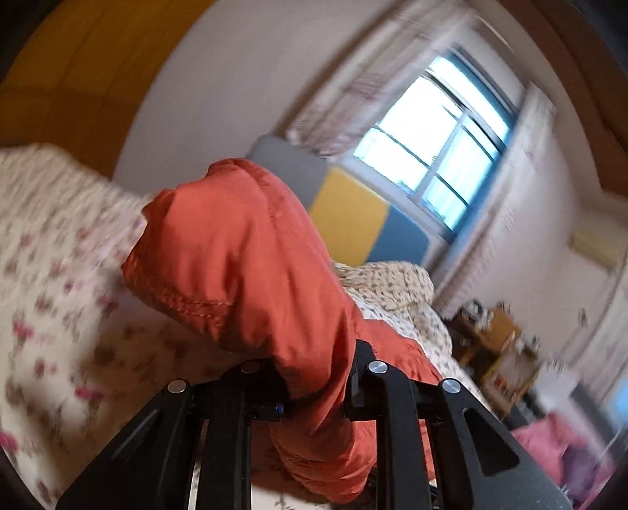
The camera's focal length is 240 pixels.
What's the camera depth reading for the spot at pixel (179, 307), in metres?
Seen from the camera, the spot at pixel (179, 307) lies at a depth of 0.07 meters.
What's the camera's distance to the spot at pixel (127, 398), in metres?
In this image, the depth of the spot at pixel (127, 398) is roughly 0.14 meters.
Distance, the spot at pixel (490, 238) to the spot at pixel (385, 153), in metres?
The vector from the spot at pixel (490, 238) to the spot at pixel (385, 153) has a length of 0.96 meters.
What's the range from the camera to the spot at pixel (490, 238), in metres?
The distance between the camera and the spot at pixel (490, 238) comes out to 1.36 meters.
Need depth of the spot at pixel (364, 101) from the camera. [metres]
From where the picture was taken, the spot at pixel (364, 101) is about 1.07 meters away.
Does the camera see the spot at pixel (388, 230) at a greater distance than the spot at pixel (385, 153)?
No
